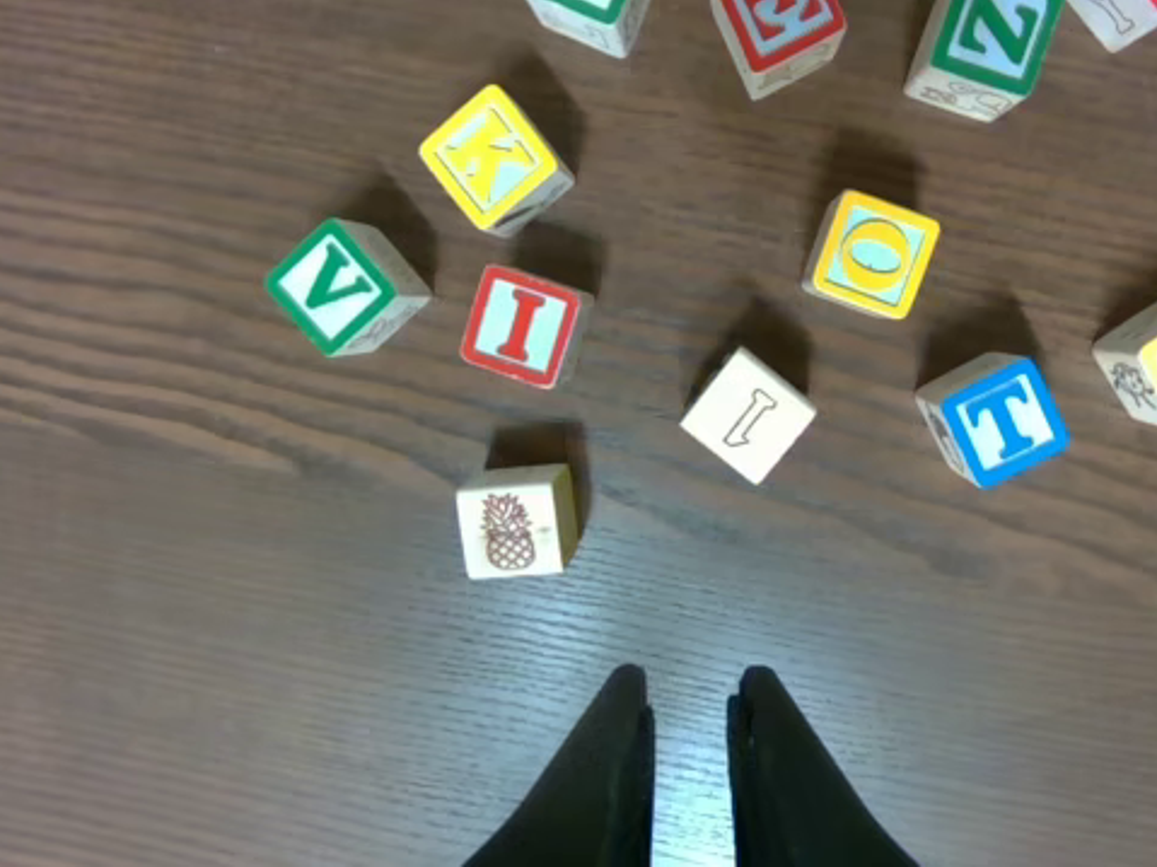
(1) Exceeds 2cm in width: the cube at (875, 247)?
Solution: yes
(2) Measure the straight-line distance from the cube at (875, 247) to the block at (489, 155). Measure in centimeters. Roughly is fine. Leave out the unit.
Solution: 11
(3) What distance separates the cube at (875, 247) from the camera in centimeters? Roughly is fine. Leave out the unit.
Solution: 22
